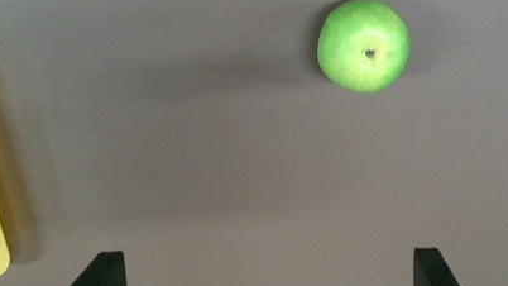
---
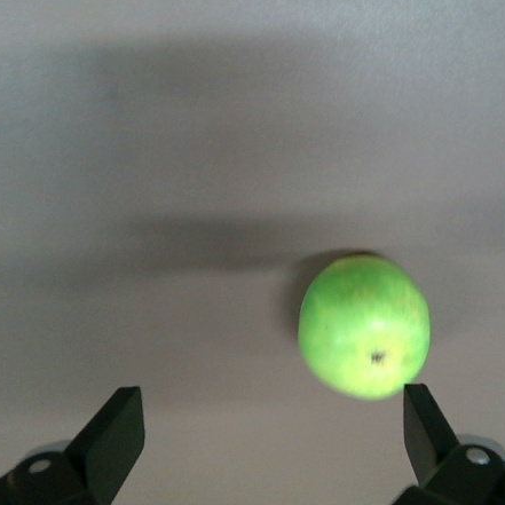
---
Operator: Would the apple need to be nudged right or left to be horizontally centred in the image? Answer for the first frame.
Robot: Left
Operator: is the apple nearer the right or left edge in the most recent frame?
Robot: Right
